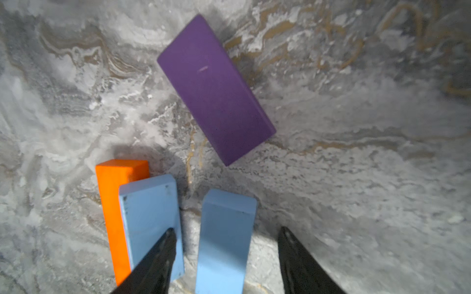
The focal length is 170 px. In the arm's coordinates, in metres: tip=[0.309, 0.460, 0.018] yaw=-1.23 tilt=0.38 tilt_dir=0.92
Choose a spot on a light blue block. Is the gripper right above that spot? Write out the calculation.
Light blue block: pixel (148, 197)
Going straight down, the gripper lands at: (230, 238)
Offset right in the image ≈ -0.042 m
Offset up in the image ≈ 0.025 m
Image right, in the arm's axes = (cos(yaw), sin(yaw)) = (cos(-1.23), sin(-1.23)) = (0.334, -0.942)
Image up, in the arm's axes = (-sin(yaw), cos(yaw)) = (0.942, 0.334)
Move = offset right * image right + offset up * image up = -0.042 * (0.334, -0.942) + 0.025 * (0.942, 0.334) = (0.010, 0.048) m
New position = tip + move = (0.309, 0.460) + (0.010, 0.048) = (0.319, 0.508) m
Length of the move = sqrt(0.010^2 + 0.048^2) = 0.049 m
Lined up (within 0.02 m)? 0.049 >= 0.02, so no
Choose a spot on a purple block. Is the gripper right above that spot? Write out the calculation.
Purple block: pixel (198, 67)
Going straight down, the gripper lands at: (230, 238)
Offset right in the image ≈ -0.012 m
Offset up in the image ≈ 0.085 m
Image right, in the arm's axes = (cos(yaw), sin(yaw)) = (cos(-1.23), sin(-1.23)) = (0.334, -0.942)
Image up, in the arm's axes = (-sin(yaw), cos(yaw)) = (0.942, 0.334)
Move = offset right * image right + offset up * image up = -0.012 * (0.334, -0.942) + 0.085 * (0.942, 0.334) = (0.076, 0.040) m
New position = tip + move = (0.309, 0.460) + (0.076, 0.040) = (0.385, 0.500) m
Length of the move = sqrt(0.076^2 + 0.040^2) = 0.086 m
Lined up (within 0.02 m)? 0.086 >= 0.02, so no
